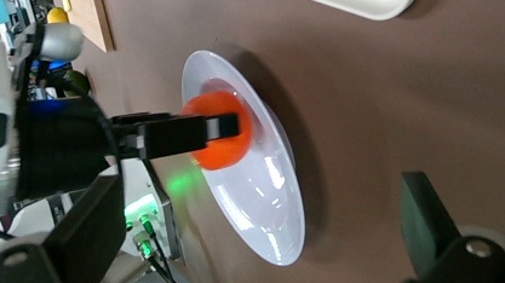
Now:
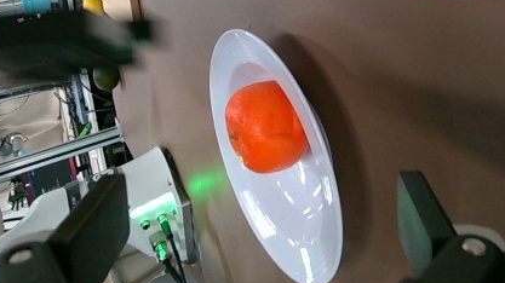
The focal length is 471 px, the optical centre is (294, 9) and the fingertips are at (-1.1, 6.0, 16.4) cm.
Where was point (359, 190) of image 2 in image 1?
[317, 181]
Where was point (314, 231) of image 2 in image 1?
[282, 218]
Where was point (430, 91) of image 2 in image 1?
[365, 98]
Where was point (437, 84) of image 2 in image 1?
[371, 91]
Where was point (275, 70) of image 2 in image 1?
[238, 85]
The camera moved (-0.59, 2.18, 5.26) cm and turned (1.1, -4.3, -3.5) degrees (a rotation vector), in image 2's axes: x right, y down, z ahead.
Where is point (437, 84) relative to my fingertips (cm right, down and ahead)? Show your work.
Match in image 1: (371, 91)
Lens distortion: small
Corrected for the turn = (371, 91) rotated by (-1.1, 4.3, 3.5) degrees = (403, 107)
Parallax in x = 403 - 437 = -34 px
Pixels from centre = 403 - 294 = 109 px
Depth = (focal length × move right - pixels from centre × move ahead) / parallax = (471 × (-0.59) - 109 × 5.26) / (-34) = (-277.89 - 573.34) / (-34) = -851.23 / (-34) = 25.0 cm
Right of the camera = (x - centre x) × depth / focal length = (437 - 294) × 25.0 / 471 = 7.6 cm
Down from the camera = (y - centre y) × depth / focal length = (84 - 9) × 25.0 / 471 = 4.0 cm
From the fingertips = (right, down, depth) - fingertips = (7.6, 4.0, 25.0) - (-1.1, 6.0, 16.4) = (8.7, -2.0, 8.6) cm
Between the fingers? no
